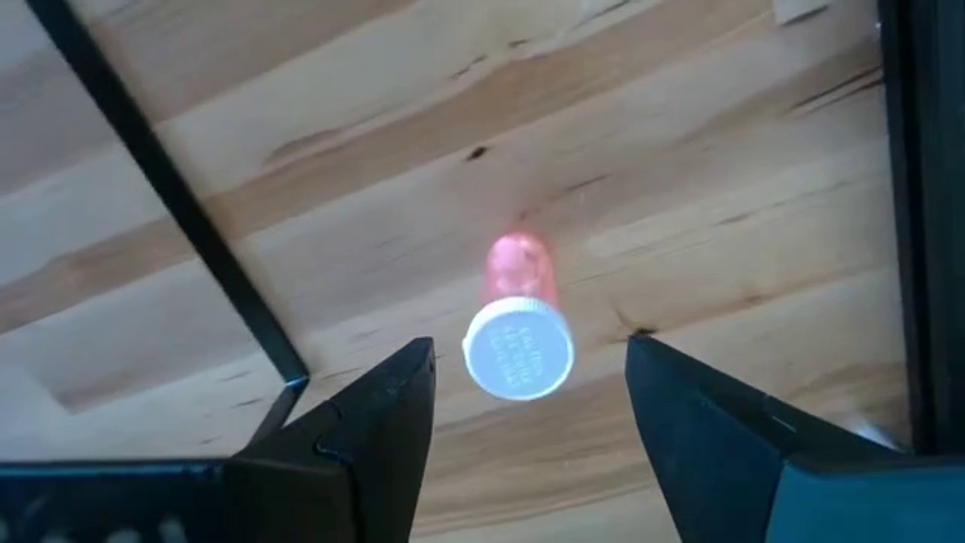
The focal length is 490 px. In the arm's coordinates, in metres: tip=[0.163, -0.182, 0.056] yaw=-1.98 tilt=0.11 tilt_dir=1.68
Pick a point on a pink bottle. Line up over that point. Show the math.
Pink bottle: at (516, 332)
Going straight down, the gripper lands at: (539, 338)
Gap right in the image ≈ -0.006 m
Gap up in the image ≈ 0.001 m
Image right, in the arm's axes = (cos(yaw), sin(yaw)) = (cos(-1.98), sin(-1.98)) = (-0.398, -0.917)
Image up, in the arm's axes = (-sin(yaw), cos(yaw)) = (0.917, -0.398)
Move = gap right · image right + gap up · image up = -0.006 · (-0.398, -0.917) + 0.001 · (0.917, -0.398) = (0.003, 0.005) m
Goal = tip + move = (0.163, -0.182) + (0.003, 0.005) = (0.166, -0.177) m
Length of the move = √(0.003² + 0.005²) = 0.006 m
Lined up before the move (within 0.02 m)? 0.006 < 0.02, so yes
